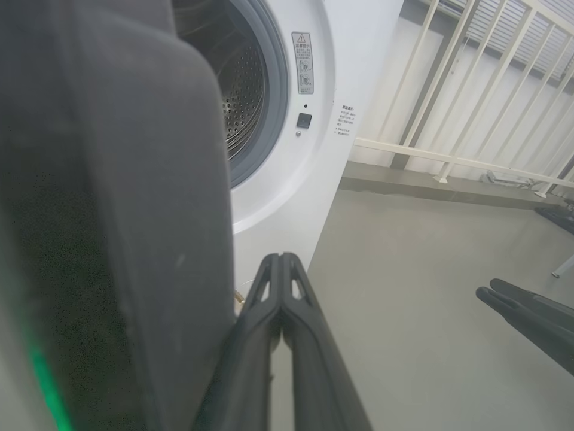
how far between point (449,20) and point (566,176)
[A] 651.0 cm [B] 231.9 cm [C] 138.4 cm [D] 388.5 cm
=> C
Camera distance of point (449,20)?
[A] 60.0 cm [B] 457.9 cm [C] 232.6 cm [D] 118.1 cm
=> D
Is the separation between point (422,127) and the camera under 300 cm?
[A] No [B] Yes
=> B
